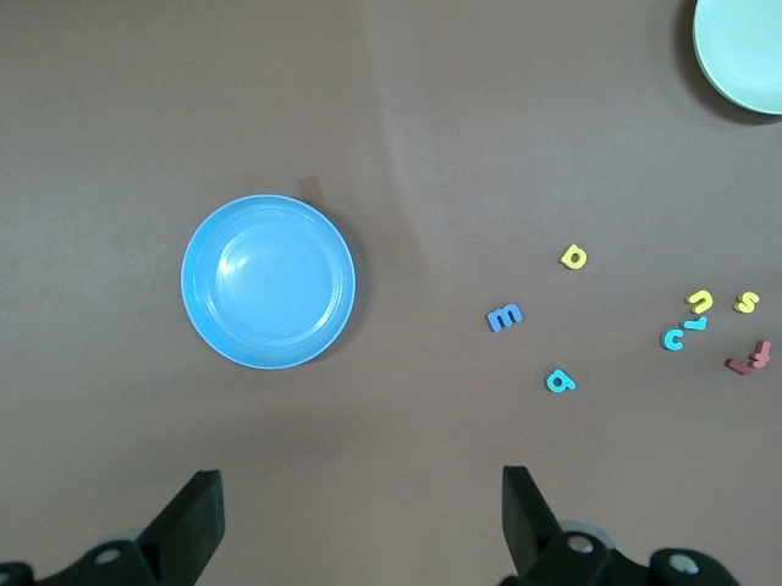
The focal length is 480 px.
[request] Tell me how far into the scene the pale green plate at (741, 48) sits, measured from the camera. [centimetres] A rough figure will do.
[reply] Roughly 52 cm.
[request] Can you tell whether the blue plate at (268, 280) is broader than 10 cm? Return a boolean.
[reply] true
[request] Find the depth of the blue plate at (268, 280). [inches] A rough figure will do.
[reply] 22 in from the camera.
